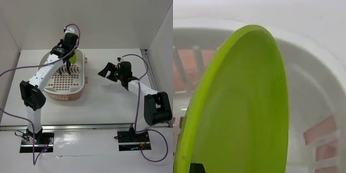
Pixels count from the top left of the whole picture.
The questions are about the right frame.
| the lime green plate seen at (243,122) camera depth | 202 millimetres |
| the point at (210,154) camera depth | 171 millimetres |
| the point at (263,37) camera depth | 185 millimetres |
| the point at (281,120) camera depth | 228 millimetres |
| the point at (275,22) camera depth | 472 millimetres |
| the point at (269,80) camera depth | 211 millimetres |
| proximity winner the point at (202,66) vs the point at (252,122) | the point at (252,122) |
| the lime green plate seen at (243,122) ↔ the point at (202,66) distance | 149 millimetres |
